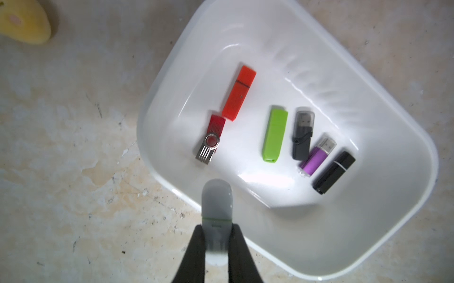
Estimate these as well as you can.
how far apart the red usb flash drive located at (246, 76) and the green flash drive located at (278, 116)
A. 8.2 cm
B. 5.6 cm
B
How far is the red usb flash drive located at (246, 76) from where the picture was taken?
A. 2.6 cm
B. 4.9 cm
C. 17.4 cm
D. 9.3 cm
C
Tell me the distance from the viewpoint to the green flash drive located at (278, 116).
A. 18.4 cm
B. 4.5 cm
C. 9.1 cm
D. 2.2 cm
A
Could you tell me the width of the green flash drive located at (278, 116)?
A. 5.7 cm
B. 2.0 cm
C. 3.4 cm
B
